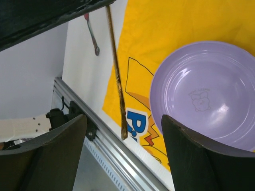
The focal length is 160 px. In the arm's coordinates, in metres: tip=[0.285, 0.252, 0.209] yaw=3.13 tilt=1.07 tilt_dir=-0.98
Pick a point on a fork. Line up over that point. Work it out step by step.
Fork: at (91, 34)
Spot straight below the gripper: (198, 103)
Gap right in the image ≈ -0.345 m
Gap up in the image ≈ 0.200 m
Image right, in the arm's axes = (cos(yaw), sin(yaw)) = (cos(3.13), sin(3.13)) = (-1.000, 0.012)
Image up, in the arm's axes = (-sin(yaw), cos(yaw)) = (-0.012, -1.000)
Move = gap right × image right + gap up × image up = -0.345 × (-1.000, 0.012) + 0.200 × (-0.012, -1.000) = (0.343, -0.204) m
Target = tip + move = (0.285, 0.252) + (0.343, -0.204) = (0.628, 0.048) m
Length of the move = √(0.343² + (-0.204)²) = 0.399 m
Already lined up (within 0.02 m)? 0.399 ≥ 0.02, so no
